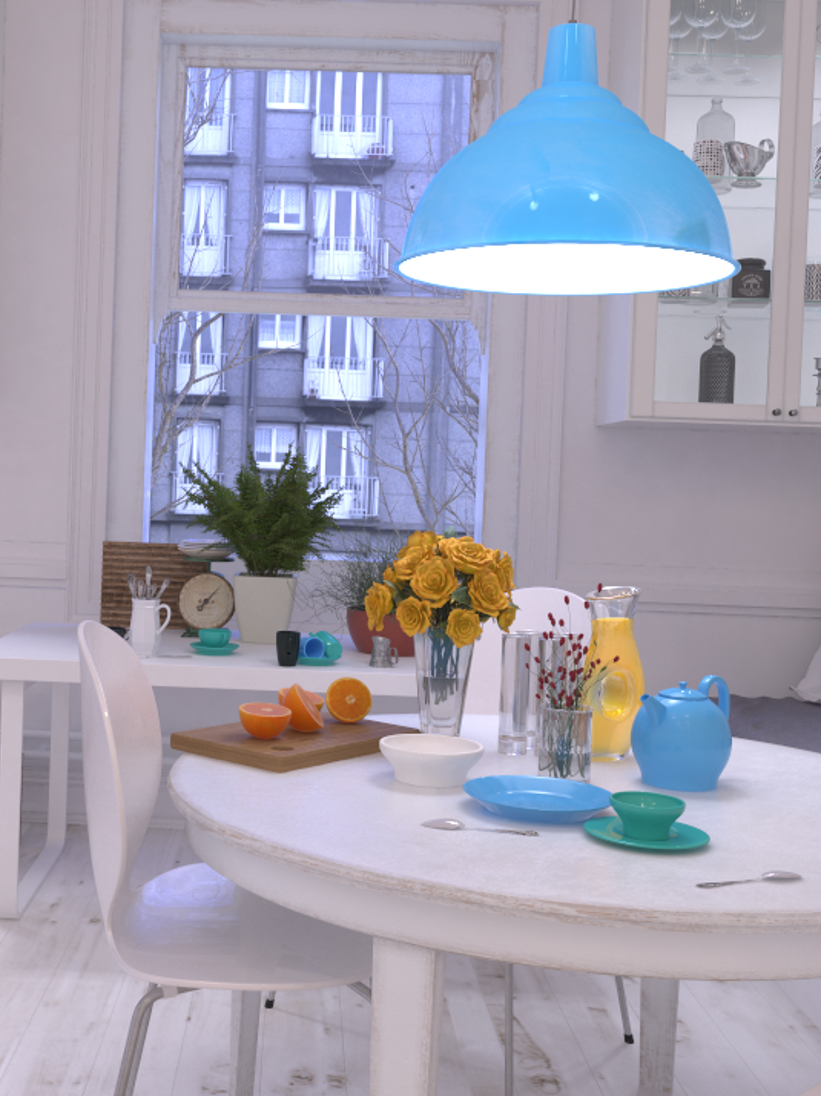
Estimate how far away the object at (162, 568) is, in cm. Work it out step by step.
Endpoints: (102, 568), (209, 568)
Real size ≈ 29.6 cm
Apparent size = 209 - 102 = 107 px
Focal length ≈ 1360 px
Distance from the camera = focal length · real size / apparent size = 1360 · 29.6 / 107 = 376.2 cm
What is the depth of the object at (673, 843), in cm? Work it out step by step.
Endpoints: (584, 829), (709, 840)
Real size ≈ 15.1 cm
Apparent size = √((709 - 584)² + (840 - 829)²) = 125 px
Distance from the camera = focal length · real size / apparent size = 1360 · 15.1 / 125 = 164.3 cm
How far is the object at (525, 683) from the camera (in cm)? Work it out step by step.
Endpoints: (533, 631), (526, 754)
Real size ≈ 19.5 cm
Apparent size = √((533 - 526)² + (754 - 631)²) = 123 px
Distance from the camera = focal length · real size / apparent size = 1360 · 19.5 / 123 = 215.6 cm
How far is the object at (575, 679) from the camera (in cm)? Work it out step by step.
Endpoints: (566, 597), (585, 782)
Real size ≈ 26.4 cm
Apparent size = √((585 - 566)² + (782 - 597)²) = 186 px
Distance from the camera = focal length · real size / apparent size = 1360 · 26.4 / 186 = 193.0 cm
